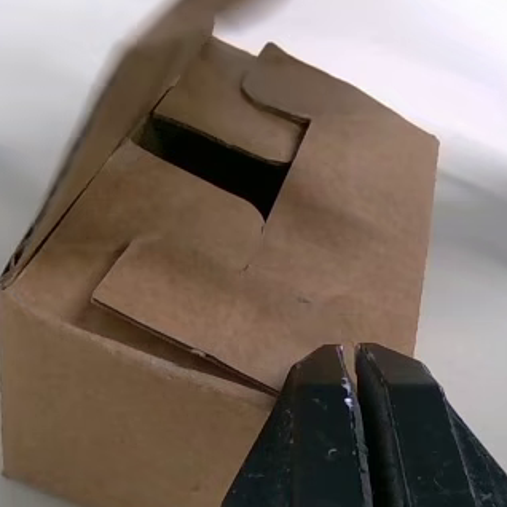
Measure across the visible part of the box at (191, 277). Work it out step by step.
Physical size ≈ 12.1 cm
Opposite edges: (4, 466), (370, 99)
Apparent size = √((370 − 4)² + (466 − 99)²) = 518 px
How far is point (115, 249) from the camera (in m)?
0.104
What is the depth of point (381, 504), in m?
0.065
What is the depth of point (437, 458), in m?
0.066
